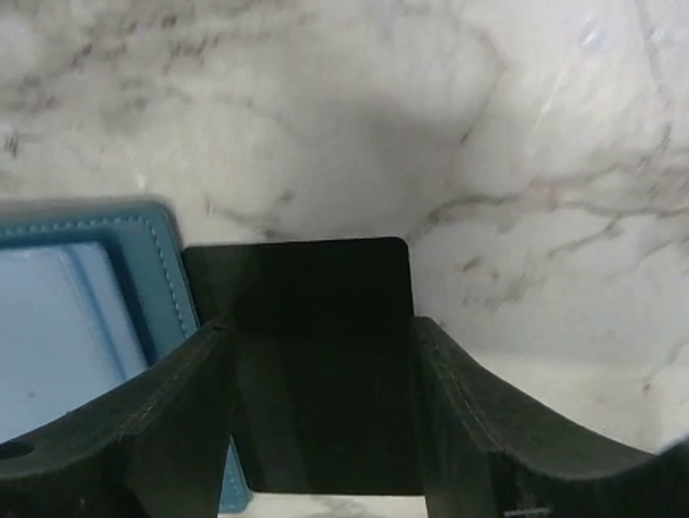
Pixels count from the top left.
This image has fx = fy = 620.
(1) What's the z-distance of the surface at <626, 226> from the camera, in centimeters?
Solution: 13.1
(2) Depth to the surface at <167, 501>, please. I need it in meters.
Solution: 0.095
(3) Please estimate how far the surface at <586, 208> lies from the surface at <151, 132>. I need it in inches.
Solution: 3.7
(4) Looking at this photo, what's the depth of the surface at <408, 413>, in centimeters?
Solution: 16.5
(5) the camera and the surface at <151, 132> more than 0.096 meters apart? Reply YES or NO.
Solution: YES
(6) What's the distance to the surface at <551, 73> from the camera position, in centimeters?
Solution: 11.7
